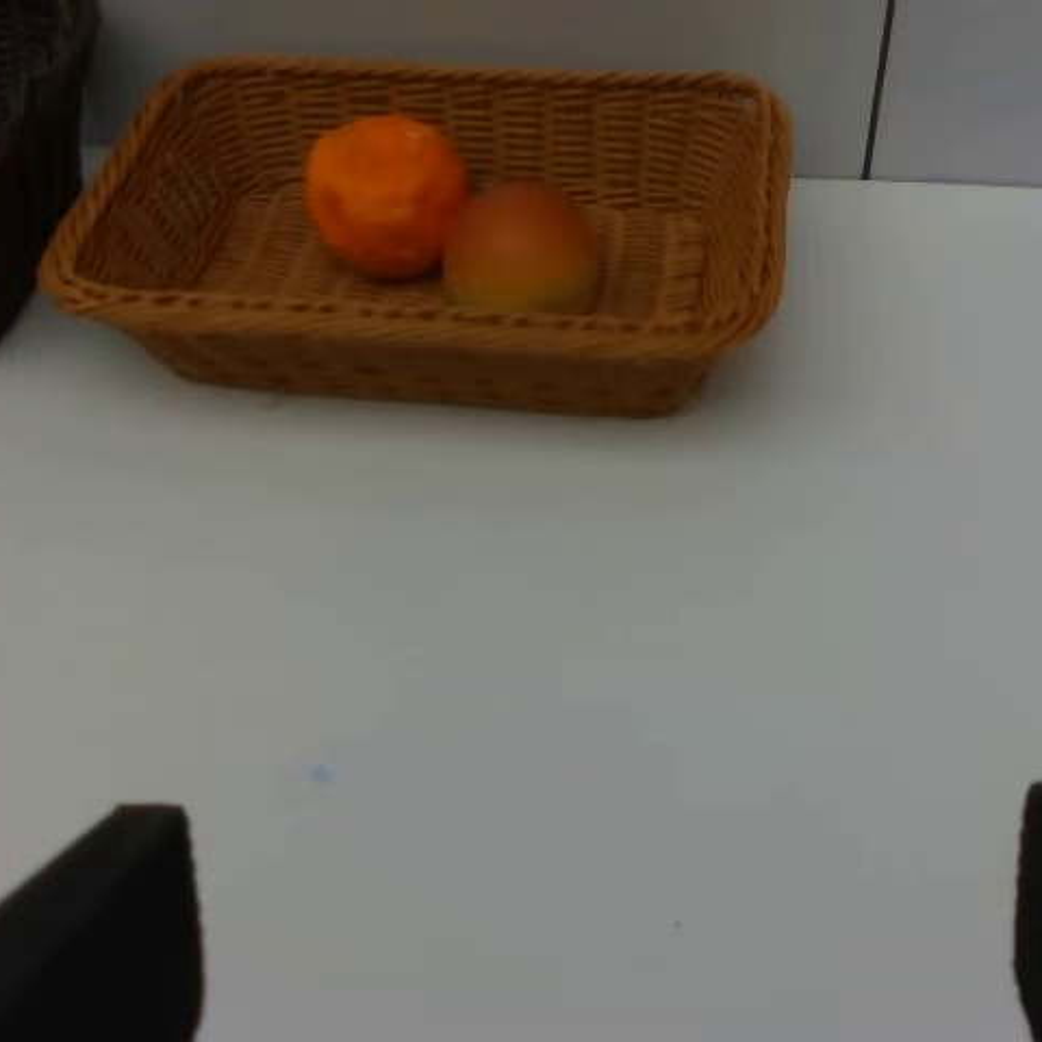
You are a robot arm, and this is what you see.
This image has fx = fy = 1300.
> Along the viewing direction, how far away is the tan basket located at [433, 359]? Tell me briefly.
Its depth is about 0.533 metres.
> Please estimate the real-world length of the tan basket located at [433, 359], taking its longest visible dimension. Tell me briefly.
Probably 0.301 metres.
